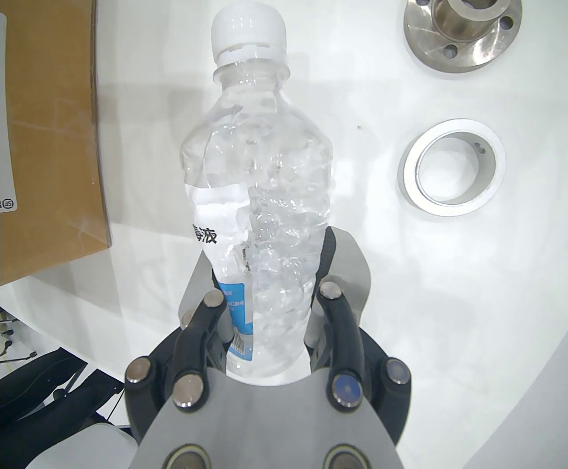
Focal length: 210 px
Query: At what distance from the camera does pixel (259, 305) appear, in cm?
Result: 9.1 centimeters
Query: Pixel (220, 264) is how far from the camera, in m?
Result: 0.085 meters
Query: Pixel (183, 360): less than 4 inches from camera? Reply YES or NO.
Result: YES
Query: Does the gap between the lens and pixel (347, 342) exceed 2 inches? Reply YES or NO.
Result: YES
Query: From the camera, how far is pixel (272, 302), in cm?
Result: 9.2 centimeters
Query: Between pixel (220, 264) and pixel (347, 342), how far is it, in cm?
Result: 5.3 centimeters
